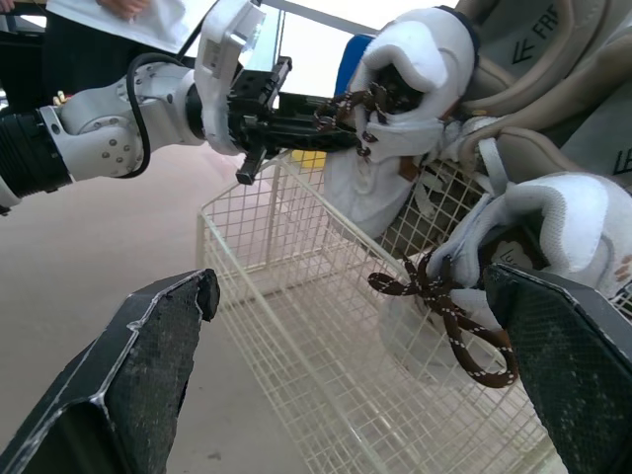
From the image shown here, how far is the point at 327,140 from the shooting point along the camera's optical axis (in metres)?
0.265

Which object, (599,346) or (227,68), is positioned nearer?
(599,346)

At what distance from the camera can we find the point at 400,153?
0.753 ft

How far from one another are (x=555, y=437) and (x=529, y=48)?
0.685 ft

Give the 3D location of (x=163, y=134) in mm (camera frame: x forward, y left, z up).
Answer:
(310, 122, 82)

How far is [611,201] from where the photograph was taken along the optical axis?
130 millimetres

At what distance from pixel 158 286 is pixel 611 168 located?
0.200 meters

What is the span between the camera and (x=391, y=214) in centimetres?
28.2

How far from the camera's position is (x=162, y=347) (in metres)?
0.074

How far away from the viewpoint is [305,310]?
382 millimetres

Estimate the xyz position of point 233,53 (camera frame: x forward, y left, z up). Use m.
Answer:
(0.245, 0.052, 0.117)

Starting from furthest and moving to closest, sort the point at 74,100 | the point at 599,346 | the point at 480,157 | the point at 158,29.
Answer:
the point at 158,29 → the point at 74,100 → the point at 480,157 → the point at 599,346

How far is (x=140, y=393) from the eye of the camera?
6.5 centimetres

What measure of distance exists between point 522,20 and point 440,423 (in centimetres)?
28.6

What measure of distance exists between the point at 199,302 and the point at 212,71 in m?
0.208

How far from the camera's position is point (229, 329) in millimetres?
343

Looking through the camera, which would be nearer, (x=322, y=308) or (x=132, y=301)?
(x=132, y=301)

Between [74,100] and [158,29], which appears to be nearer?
[74,100]

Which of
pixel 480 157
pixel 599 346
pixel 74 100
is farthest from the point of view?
pixel 74 100

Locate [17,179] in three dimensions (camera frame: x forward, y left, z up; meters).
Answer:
(0.271, 0.210, 0.041)

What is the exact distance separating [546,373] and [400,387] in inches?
10.74

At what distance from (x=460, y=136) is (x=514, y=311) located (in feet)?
0.484

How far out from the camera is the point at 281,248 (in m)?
0.445
